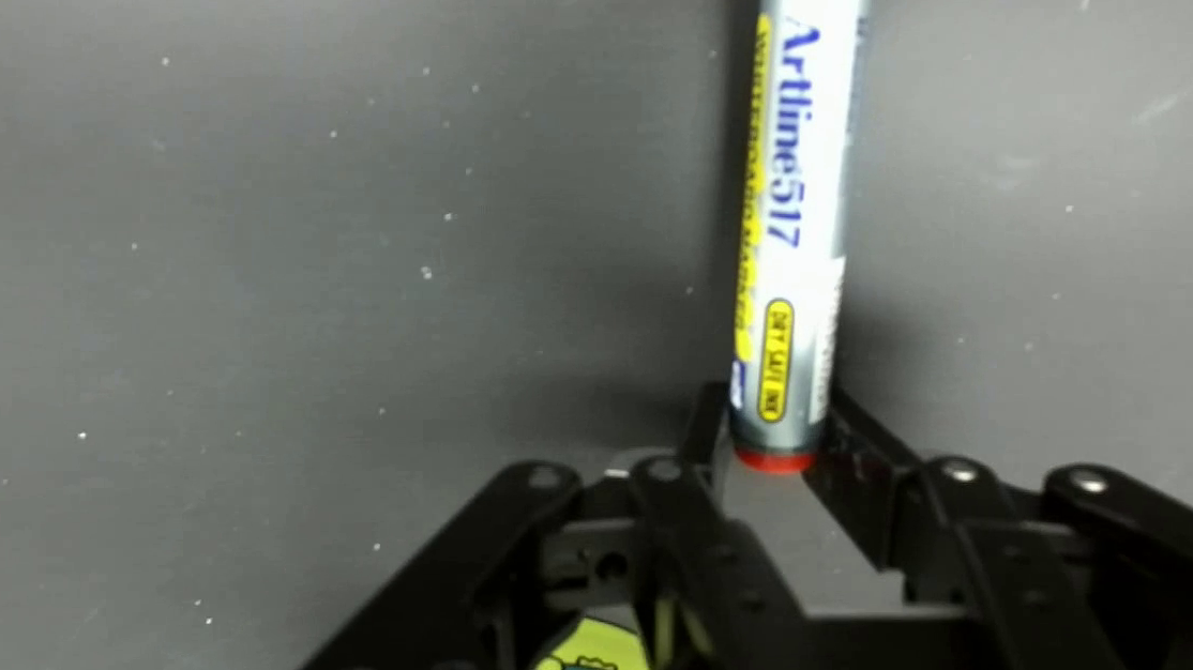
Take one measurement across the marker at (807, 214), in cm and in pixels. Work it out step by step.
True span ~ 1.8 cm
Edge pixels: (743, 208), (846, 219)
Span in the image = sqrt((846 - 743)**2 + (219 - 208)**2) = 104 px
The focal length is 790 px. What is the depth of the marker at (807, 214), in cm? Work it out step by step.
Distance from the camera = focal length * true span / span in the image = 790 * 1.8 / 104 = 13.7 cm
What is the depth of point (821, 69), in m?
0.13
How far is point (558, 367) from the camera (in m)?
0.17
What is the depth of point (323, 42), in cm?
14.2
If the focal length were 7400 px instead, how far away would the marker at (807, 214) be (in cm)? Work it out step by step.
Distance from the camera = focal length * true span / span in the image = 7400 * 1.8 / 104 = 128.1 cm
